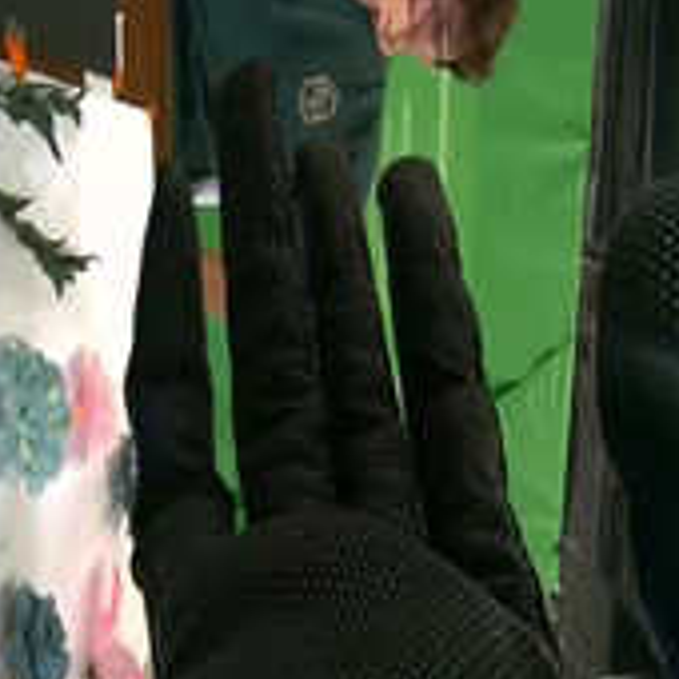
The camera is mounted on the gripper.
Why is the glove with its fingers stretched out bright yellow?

It's black, not yellow.

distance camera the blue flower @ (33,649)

0.8 feet.

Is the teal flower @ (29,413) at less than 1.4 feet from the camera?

Yes.

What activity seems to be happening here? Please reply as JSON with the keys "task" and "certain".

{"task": "unclear; an open gloved hand is held up in front of the camera", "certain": false}

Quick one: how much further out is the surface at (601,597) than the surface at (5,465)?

7.9 feet.

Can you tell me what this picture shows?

A hand in a dark, dotted glove is spread out in front of a green surface, with a white sheet of colourful flowers on the left and dark teal fabric bearing a small pale emblem behind it.

